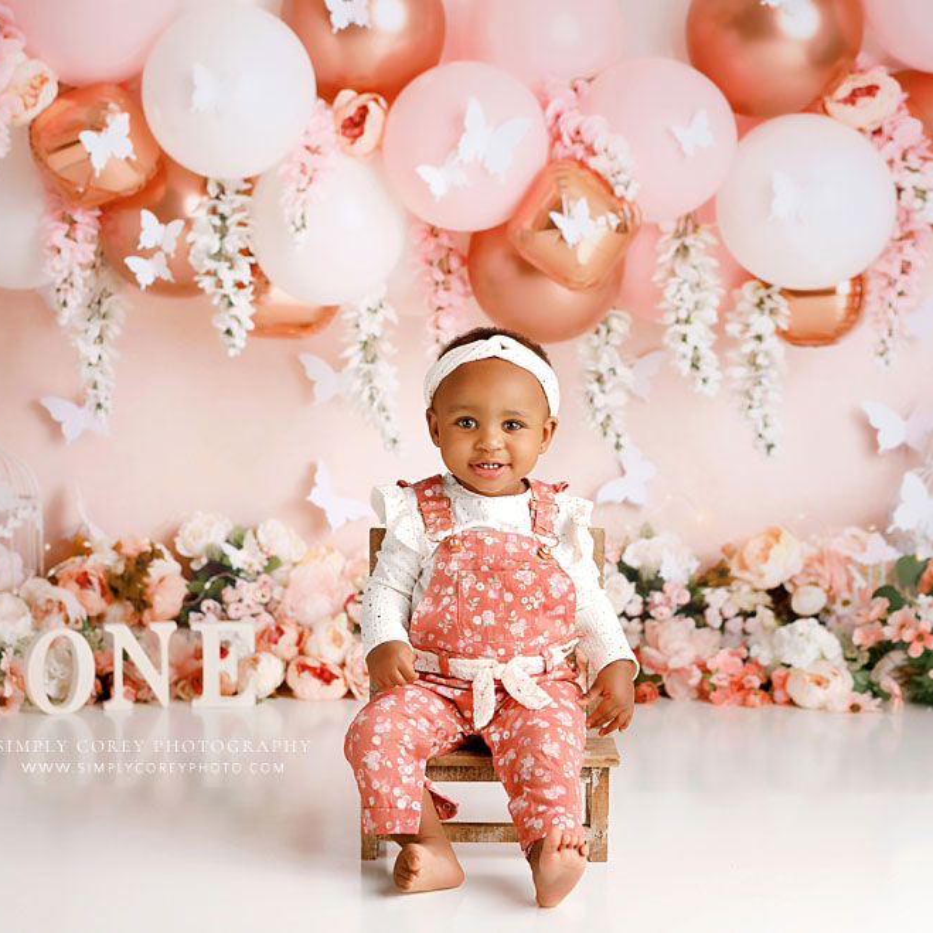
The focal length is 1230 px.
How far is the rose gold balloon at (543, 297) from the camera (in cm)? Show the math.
Edges: (466, 259), (615, 302)
Physical size ≈ 32.6 cm
Apparent size = √((615 - 466)² + (302 - 259)²) = 155 px
Distance = focal length × physical size / apparent size = 1230 × 32.6 / 155 = 258.7 cm
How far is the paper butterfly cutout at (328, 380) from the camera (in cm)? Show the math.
Edges: (305, 352), (323, 402)
Physical size ≈ 13.6 cm
Apparent size = √((323 - 305)² + (402 - 352)²) = 53 px
Distance = focal length × physical size / apparent size = 1230 × 13.6 / 53 = 315.6 cm
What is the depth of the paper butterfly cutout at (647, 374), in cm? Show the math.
Edges: (658, 349), (637, 398)
Physical size ≈ 13.7 cm
Apparent size = √((658 - 637)² + (398 - 349)²) = 53 px
Distance = focal length × physical size / apparent size = 1230 × 13.7 / 53 = 317.9 cm
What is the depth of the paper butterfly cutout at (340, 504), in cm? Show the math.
Edges: (313, 466), (371, 515)
Physical size ≈ 19.6 cm
Apparent size = √((371 - 313)² + (515 - 466)²) = 76 px
Distance = focal length × physical size / apparent size = 1230 × 19.6 / 76 = 317.2 cm
